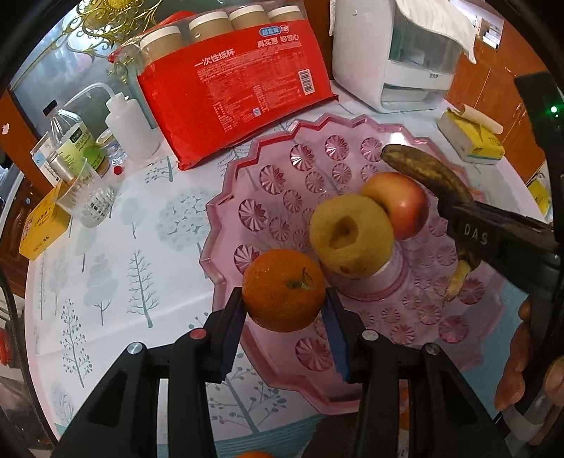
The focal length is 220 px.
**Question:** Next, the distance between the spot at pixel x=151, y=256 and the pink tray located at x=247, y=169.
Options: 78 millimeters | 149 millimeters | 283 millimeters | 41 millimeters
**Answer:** 149 millimeters

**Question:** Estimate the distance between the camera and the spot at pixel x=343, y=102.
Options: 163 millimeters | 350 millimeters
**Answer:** 350 millimeters

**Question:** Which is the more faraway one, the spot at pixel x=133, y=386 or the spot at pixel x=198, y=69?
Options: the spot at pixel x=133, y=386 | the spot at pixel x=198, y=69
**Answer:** the spot at pixel x=198, y=69

